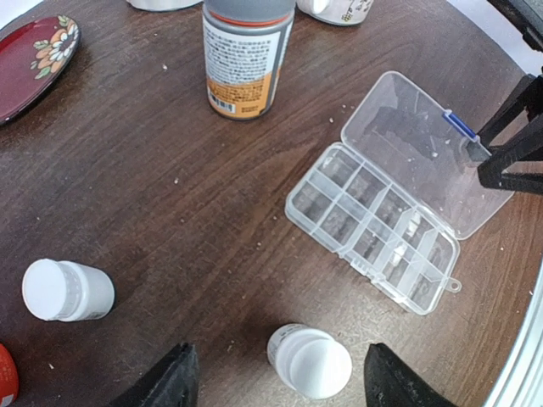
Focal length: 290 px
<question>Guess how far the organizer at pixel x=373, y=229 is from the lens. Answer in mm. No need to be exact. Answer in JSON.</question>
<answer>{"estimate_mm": 188}</answer>
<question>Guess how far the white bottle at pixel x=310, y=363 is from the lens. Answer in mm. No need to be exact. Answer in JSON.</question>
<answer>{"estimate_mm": 110}</answer>
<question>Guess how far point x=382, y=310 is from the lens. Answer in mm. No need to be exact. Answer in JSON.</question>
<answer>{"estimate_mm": 182}</answer>
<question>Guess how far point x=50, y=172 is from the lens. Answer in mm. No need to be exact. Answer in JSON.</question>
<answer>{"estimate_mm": 171}</answer>
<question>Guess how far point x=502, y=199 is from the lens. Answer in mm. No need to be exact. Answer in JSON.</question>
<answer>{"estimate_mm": 164}</answer>
